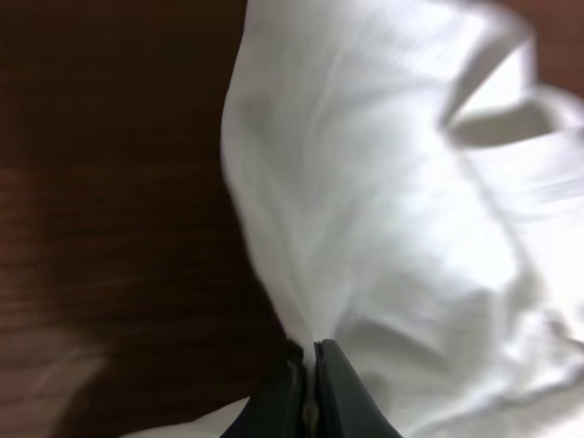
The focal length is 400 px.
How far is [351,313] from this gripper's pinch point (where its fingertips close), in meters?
0.037

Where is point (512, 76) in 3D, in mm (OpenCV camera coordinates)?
(75, -48, 129)

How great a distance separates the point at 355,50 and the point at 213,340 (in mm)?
98

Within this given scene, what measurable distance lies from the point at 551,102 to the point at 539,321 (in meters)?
0.081

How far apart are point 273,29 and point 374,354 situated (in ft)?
0.351

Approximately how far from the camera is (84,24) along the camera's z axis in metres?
0.105

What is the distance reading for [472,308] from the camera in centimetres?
13.7

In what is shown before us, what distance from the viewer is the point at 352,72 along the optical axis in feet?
0.386

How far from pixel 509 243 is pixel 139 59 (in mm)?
134

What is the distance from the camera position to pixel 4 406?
0.113 meters

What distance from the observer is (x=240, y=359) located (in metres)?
0.125

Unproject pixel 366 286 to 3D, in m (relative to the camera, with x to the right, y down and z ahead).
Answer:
(0.025, 0.022, 0.128)

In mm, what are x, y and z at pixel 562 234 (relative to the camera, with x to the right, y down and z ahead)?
(101, 6, 142)

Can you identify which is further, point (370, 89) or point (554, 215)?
point (554, 215)

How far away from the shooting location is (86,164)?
0.109 metres

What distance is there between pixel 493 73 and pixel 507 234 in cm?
5.6

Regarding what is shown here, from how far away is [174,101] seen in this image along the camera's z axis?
0.367 feet

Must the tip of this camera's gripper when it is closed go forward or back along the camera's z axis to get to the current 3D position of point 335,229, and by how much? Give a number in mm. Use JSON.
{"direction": "forward", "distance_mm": 29}

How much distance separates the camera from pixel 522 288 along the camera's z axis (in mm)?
141

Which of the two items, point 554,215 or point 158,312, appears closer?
point 158,312

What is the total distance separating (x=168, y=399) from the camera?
0.400 feet

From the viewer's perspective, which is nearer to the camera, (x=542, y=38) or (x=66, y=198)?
(x=66, y=198)

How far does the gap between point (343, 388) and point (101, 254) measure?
3.14 inches

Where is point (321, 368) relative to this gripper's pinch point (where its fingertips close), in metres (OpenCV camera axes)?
(0.002, -0.005, -0.019)

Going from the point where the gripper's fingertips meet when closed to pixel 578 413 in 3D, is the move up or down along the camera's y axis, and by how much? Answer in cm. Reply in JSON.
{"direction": "down", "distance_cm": 4.4}
